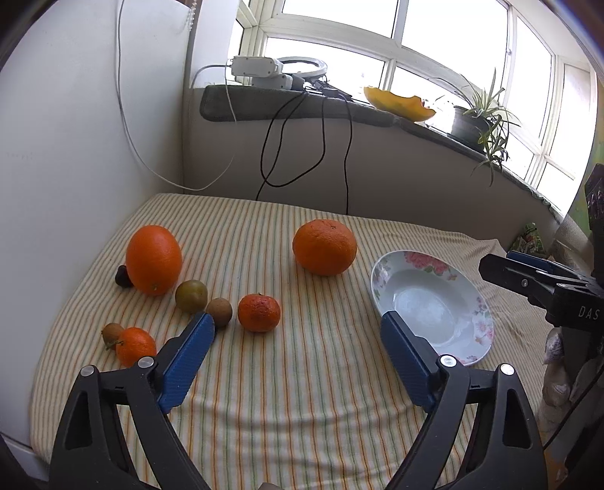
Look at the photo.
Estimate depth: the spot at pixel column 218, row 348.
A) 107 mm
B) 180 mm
B
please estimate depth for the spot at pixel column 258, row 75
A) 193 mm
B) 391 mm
B
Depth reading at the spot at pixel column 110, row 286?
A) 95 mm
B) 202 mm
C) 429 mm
B
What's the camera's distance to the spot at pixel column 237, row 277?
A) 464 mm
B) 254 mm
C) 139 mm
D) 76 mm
B
